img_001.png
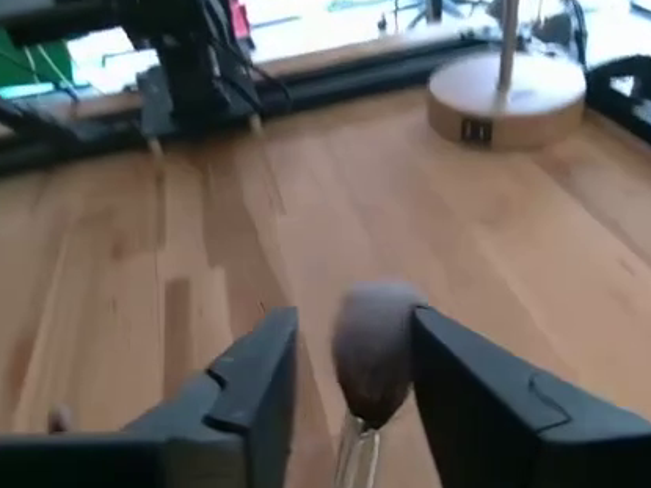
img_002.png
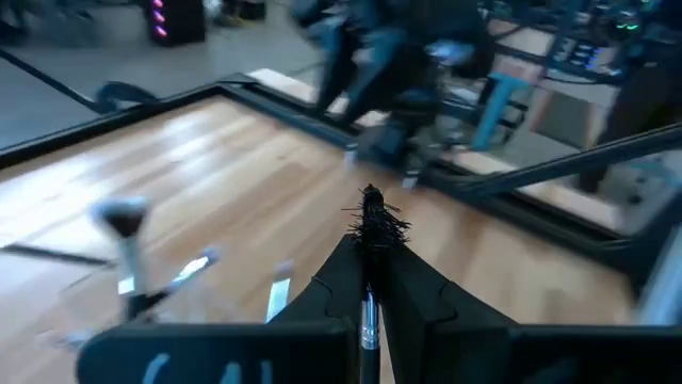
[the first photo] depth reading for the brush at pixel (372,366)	11 centimetres.
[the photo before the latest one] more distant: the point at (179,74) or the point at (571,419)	The point at (179,74).
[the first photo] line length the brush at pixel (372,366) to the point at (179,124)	45 centimetres.
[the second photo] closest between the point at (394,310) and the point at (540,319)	The point at (394,310).
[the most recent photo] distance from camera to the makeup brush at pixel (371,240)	10 centimetres.
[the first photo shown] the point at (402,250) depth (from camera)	36 centimetres.
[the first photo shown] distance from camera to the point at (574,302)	31 centimetres.
